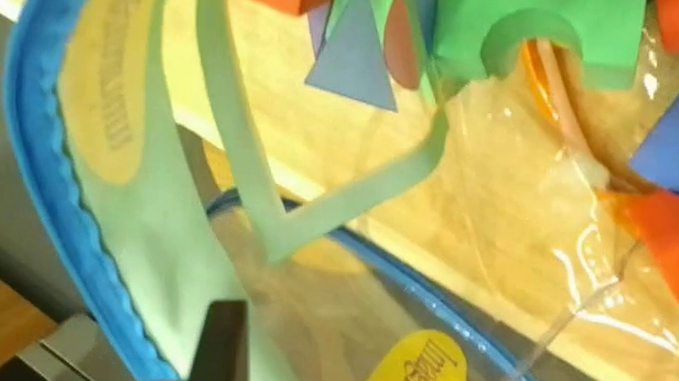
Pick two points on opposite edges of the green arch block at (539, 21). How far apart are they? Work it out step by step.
Physical size ≈ 7.4 cm
Edges: (437, 15), (640, 27)
Apparent size = √((640 − 437)² + (27 − 15)²) = 203 px
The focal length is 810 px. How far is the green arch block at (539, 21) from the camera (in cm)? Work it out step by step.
Depth = focal length × physical size / apparent size = 810 × 7.4 / 203 = 29.5 cm
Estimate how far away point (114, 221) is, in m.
0.233
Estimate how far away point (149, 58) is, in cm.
21.6
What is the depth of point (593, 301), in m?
0.450
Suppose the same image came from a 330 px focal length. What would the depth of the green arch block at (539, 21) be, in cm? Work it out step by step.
Depth = focal length × physical size / apparent size = 330 × 7.4 / 203 = 12.0 cm
